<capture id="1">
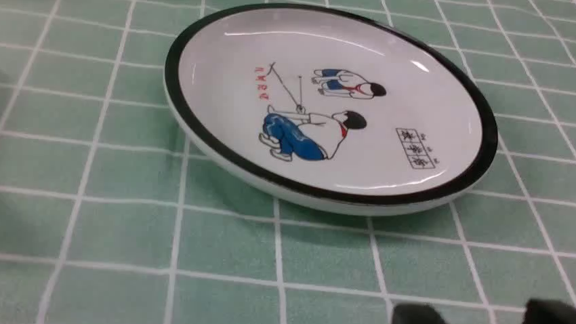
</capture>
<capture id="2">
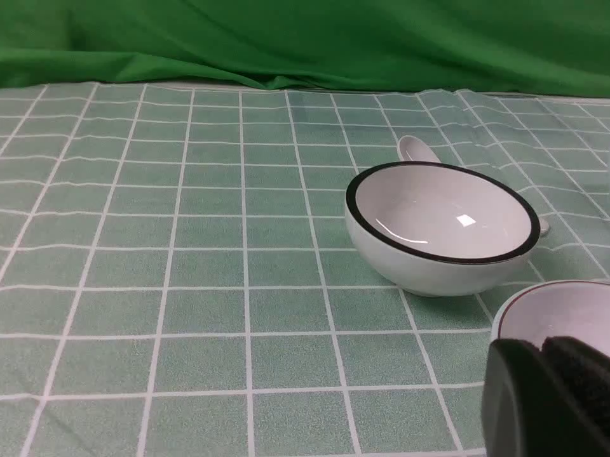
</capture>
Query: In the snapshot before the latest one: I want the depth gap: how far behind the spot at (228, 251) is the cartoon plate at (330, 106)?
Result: ~3.7in
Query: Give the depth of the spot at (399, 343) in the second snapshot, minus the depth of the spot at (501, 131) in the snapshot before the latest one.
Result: -3.5in
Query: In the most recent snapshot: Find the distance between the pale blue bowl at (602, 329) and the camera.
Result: ~12.0in
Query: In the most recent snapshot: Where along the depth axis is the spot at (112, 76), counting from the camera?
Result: ~22.8in
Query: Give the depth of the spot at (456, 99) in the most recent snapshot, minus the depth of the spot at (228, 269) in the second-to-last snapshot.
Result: 13.3in
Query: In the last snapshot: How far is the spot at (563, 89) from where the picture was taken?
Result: ~25.7in
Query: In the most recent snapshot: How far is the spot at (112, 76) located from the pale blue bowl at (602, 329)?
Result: ~19.3in
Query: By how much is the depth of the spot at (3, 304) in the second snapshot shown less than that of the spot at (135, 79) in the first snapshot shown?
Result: 2.2in
